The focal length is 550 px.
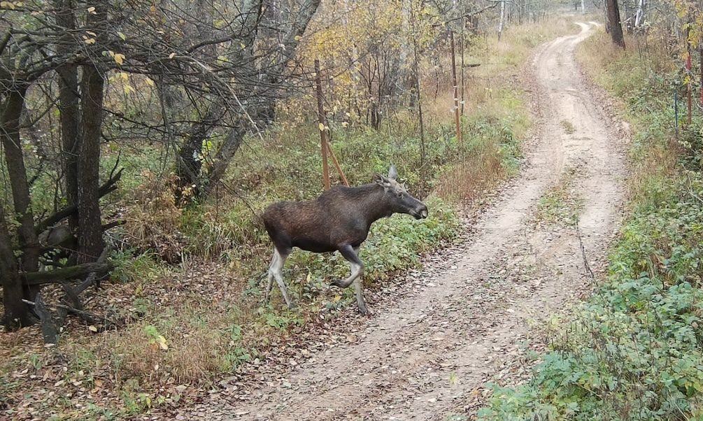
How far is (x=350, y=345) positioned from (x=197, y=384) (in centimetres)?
235

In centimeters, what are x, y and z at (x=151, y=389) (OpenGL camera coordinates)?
(-256, -230, -706)

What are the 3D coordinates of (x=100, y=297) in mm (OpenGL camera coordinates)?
(-4636, -1608, -10180)

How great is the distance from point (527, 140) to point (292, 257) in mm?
13560

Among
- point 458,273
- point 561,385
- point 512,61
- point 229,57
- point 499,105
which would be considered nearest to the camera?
point 561,385

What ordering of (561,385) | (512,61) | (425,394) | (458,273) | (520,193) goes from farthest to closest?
1. (512,61)
2. (520,193)
3. (458,273)
4. (425,394)
5. (561,385)

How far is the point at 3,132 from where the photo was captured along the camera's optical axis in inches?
313

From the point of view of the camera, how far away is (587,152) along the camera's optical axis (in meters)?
19.4

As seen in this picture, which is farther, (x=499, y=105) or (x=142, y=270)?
(x=499, y=105)

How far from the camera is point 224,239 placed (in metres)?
12.5

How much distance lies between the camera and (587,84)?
2920cm

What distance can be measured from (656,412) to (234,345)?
5.51 m

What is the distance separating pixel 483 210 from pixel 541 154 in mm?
6224

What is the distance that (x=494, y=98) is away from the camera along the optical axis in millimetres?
26797

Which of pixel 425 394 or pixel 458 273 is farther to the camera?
pixel 458 273

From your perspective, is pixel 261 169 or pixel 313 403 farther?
pixel 261 169

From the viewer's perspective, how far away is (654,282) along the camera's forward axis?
760 centimetres

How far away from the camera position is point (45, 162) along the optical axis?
12391mm

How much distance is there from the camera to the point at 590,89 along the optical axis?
28.0 meters

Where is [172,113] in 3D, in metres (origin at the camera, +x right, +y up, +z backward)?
(-3.43, 1.85, -10.55)

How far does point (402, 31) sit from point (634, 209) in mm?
9702

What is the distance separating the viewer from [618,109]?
2350cm

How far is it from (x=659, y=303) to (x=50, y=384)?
7.77m
